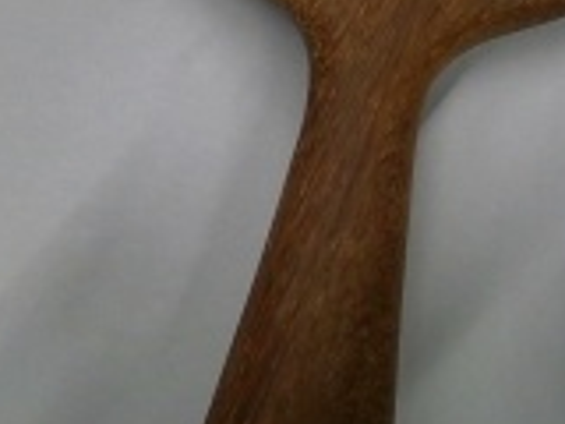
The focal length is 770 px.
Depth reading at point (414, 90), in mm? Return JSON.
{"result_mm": 115}

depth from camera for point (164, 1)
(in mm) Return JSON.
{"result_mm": 132}

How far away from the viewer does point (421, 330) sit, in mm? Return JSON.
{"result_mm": 125}

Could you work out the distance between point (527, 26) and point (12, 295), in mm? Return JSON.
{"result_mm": 93}

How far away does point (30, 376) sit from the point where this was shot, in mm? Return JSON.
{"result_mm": 124}

